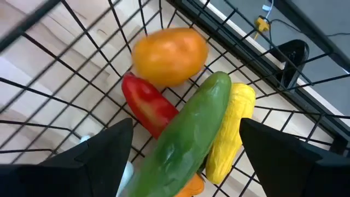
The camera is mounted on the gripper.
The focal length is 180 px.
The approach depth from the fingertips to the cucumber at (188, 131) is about 4 cm.
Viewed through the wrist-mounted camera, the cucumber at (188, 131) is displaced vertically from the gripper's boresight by 3 cm down.
